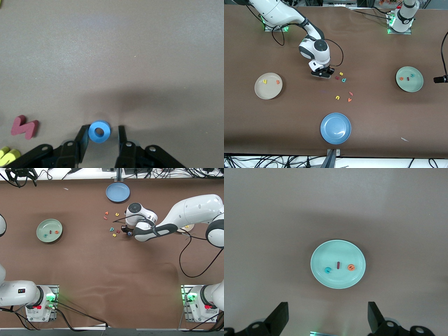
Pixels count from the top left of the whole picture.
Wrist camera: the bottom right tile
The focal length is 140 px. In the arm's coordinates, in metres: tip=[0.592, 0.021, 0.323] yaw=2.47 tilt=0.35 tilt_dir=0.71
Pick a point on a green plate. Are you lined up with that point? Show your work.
Green plate: pixel (329, 256)
Where the gripper would land: (340, 231)
Offset right in the picture ≈ -0.039 m
Offset up in the picture ≈ -0.088 m
Picture right, in the arm's axes = (cos(yaw), sin(yaw)) = (cos(2.47), sin(2.47)) = (-0.783, 0.622)
Picture up, in the arm's axes = (-sin(yaw), cos(yaw)) = (-0.622, -0.783)
Move = offset right × picture right + offset up × picture up = -0.039 × (-0.783, 0.622) + (-0.088) × (-0.622, -0.783) = (0.085, 0.045) m
Goal = tip + move = (0.592, 0.021) + (0.085, 0.045) = (0.677, 0.066) m
Distance to move = √(0.085² + 0.045²) = 0.096 m
Lined up (within 0.02 m)? 0.096 ≥ 0.02, so no
